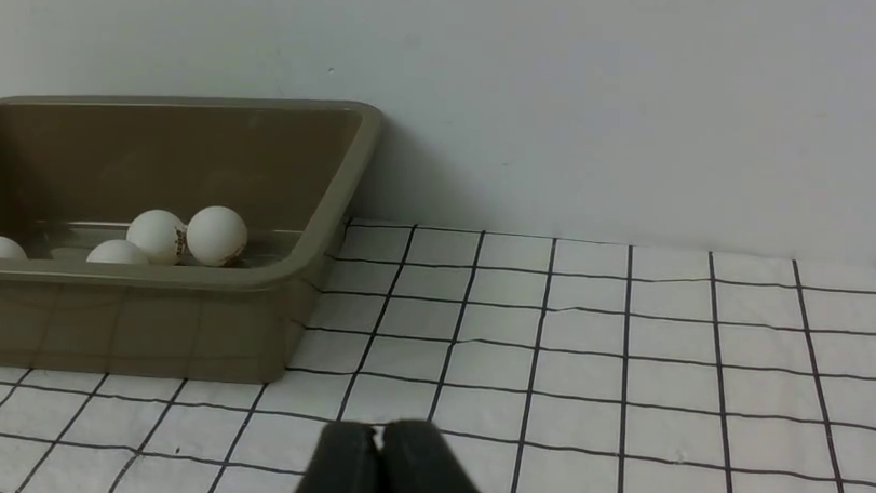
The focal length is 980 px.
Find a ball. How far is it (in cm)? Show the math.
Position in the image: (218, 235)
Edge pixels: (186, 236), (246, 236)
Apparent span = 246 - 186 = 60 px
True span ≈ 3.9 cm
Distance from the camera = focal length × true span / apparent span = 980 × 3.9 / 60 = 63.7 cm
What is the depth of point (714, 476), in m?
0.457
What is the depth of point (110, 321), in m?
0.530
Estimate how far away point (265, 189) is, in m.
0.686
